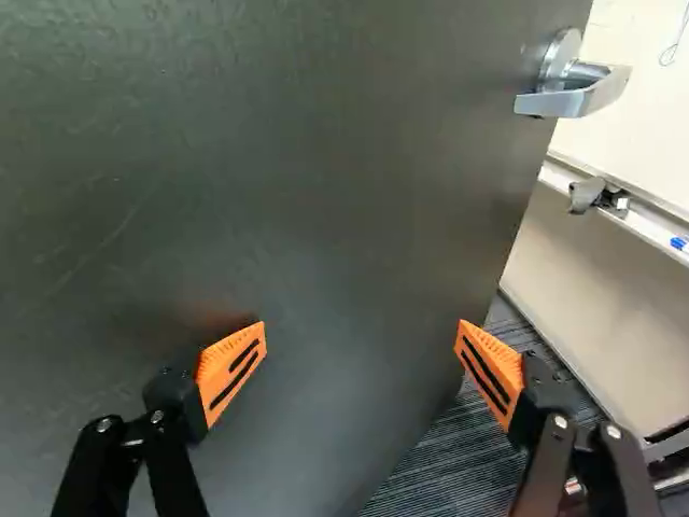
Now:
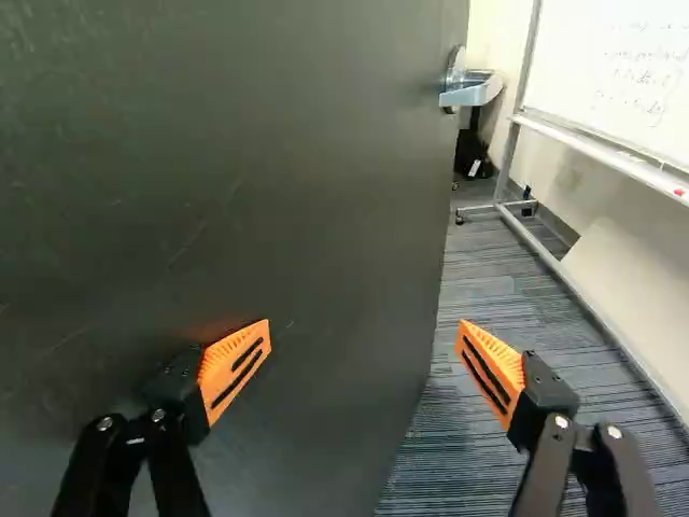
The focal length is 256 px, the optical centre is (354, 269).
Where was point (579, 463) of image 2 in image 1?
on the gripper
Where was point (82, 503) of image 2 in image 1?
on the gripper
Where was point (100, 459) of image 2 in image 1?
on the gripper
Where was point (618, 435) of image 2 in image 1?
on the gripper
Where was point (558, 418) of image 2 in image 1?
on the gripper
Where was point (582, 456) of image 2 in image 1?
on the gripper
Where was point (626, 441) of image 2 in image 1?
on the gripper
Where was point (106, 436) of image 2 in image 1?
on the gripper
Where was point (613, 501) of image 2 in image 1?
on the gripper
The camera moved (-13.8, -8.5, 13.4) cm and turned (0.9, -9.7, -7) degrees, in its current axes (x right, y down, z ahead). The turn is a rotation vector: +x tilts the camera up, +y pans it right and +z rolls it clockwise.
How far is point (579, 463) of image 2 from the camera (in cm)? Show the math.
Match in image 1: it moves with the camera, so can't triangulate
Depth by eye ≈ 9.9 cm
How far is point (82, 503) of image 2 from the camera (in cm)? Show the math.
Match in image 1: it moves with the camera, so can't triangulate
Depth by eye ≈ 7.3 cm
